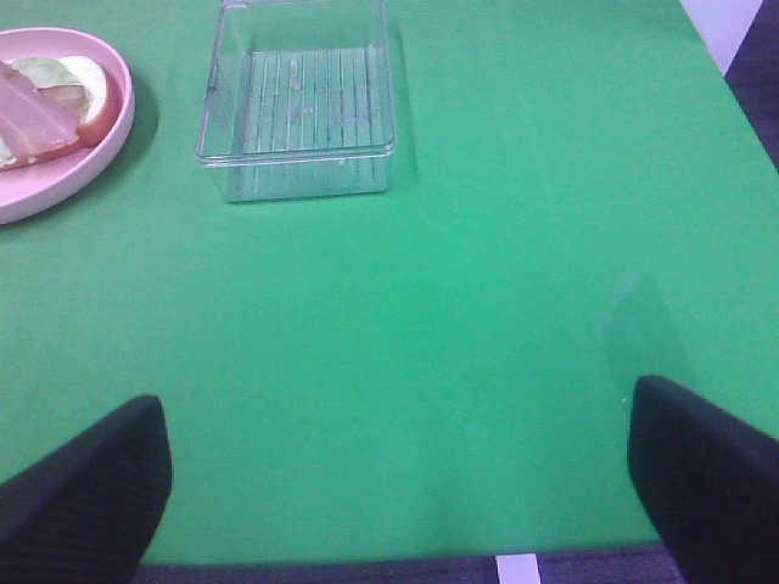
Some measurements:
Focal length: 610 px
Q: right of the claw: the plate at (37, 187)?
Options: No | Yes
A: No
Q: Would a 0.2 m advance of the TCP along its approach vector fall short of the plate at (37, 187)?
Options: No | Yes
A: Yes
